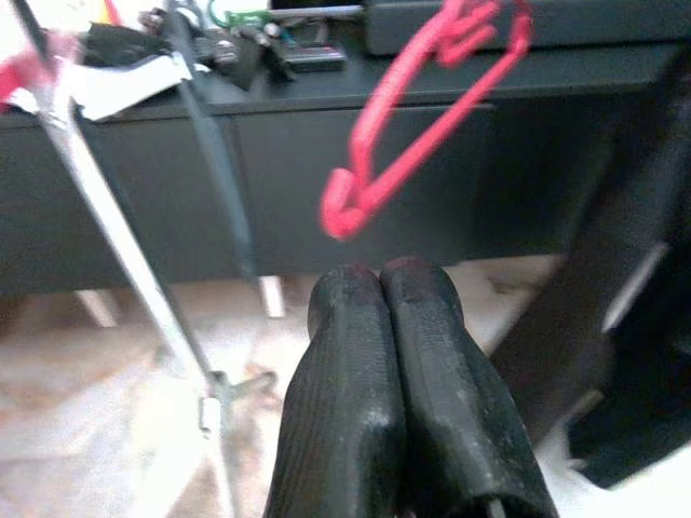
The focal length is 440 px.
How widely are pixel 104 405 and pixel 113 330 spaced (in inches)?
7.69

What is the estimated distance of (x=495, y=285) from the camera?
1.041 m

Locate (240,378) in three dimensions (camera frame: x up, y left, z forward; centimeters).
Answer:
(-24.8, 22.1, 89.0)

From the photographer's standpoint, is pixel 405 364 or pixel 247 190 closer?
pixel 405 364

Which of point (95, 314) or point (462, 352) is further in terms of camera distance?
point (95, 314)

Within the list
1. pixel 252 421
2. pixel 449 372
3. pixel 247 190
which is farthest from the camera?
pixel 252 421

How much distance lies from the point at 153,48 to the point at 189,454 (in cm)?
67.4

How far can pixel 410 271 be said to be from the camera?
0.288 feet

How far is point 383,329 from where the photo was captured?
2.73 inches

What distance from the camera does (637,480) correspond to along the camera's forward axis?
737 millimetres

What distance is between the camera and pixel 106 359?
0.936 m

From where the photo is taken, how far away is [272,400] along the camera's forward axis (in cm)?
86.0

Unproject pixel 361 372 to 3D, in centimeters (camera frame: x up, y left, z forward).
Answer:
(-1.6, -0.2, 6.0)

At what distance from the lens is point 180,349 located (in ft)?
1.779

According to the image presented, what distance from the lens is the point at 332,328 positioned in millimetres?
70

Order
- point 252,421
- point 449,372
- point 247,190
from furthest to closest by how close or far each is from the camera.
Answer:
point 252,421 > point 247,190 > point 449,372

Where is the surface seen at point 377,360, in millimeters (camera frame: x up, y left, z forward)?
(-15, -4, 62)

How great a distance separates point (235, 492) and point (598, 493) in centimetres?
60.7

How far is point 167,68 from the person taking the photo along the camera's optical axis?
0.621m

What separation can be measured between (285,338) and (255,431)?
21.8 centimetres

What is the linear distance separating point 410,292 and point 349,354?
20 mm

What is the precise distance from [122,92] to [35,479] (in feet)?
2.253

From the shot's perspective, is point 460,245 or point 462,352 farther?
point 460,245
